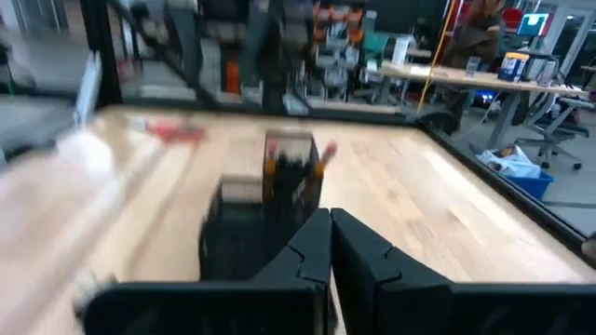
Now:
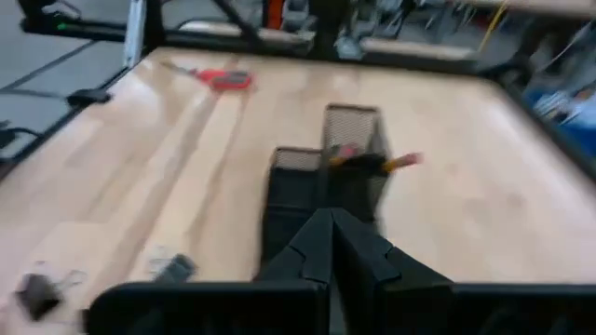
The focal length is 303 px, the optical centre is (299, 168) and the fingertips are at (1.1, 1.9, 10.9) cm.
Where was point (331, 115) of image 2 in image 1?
[274, 142]
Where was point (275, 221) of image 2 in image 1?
[214, 242]
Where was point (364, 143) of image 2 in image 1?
[303, 159]
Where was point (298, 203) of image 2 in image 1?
[240, 226]
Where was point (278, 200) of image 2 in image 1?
[220, 225]
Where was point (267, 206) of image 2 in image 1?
[209, 231]
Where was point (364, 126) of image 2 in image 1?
[302, 150]
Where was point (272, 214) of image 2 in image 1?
[214, 236]
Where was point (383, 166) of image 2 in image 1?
[315, 167]
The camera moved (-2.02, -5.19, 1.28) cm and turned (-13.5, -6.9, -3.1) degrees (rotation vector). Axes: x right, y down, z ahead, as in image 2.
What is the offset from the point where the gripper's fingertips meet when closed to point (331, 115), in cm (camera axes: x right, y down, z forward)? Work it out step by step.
Match in image 1: (274, 142)
Lens distortion: small
Corrected for the turn = (274, 142) rotated by (13.5, 6.9, 3.1) degrees = (314, 67)
Shift in y = 67 - 115 = -48 px
Pixels from centre = 67 - 168 = -101 px
Depth = (focal length * move down - pixels from centre * move ahead) / shift = (303 * (-5.19) - (-101) * 1.28) / (-48) = (-1572.57 - (-129.28)) / (-48) = -1443.29 / (-48) = 30.1 cm
Right of the camera = (x - centre x) * depth / focal length = (331 - 299) * 30.1 / 303 = 3.2 cm
Down from the camera = (y - centre y) * depth / focal length = (115 - 168) * 30.1 / 303 = -5.3 cm
Offset = (right, down, depth) - fingertips = (3.2, -5.3, 30.1) - (1.1, 1.9, 10.9) = (2.1, -7.2, 19.2) cm
Is that point where the fingertips would close? no
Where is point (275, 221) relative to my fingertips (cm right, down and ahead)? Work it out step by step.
Match in image 1: (214, 242)
Lens distortion: small
Corrected for the turn = (214, 242) rotated by (13.5, 6.9, 3.1) degrees = (252, 165)
Shift in y = 165 - 221 = -56 px
Pixels from centre = 165 - 168 = -3 px
Depth = (focal length * move down - pixels from centre * move ahead) / shift = (303 * (-5.19) - (-3) * 1.28) / (-56) = (-1572.57 - (-3.84)) / (-56) = -1568.73 / (-56) = 28.0 cm
Right of the camera = (x - centre x) * depth / focal length = (275 - 299) * 28.0 / 303 = -2.2 cm
Down from the camera = (y - centre y) * depth / focal length = (221 - 168) * 28.0 / 303 = 4.9 cm
Offset = (right, down, depth) - fingertips = (-2.2, 4.9, 28.0) - (1.1, 1.9, 10.9) = (-3.3, 3.0, 17.1) cm
Is that point where the fingertips would close? no
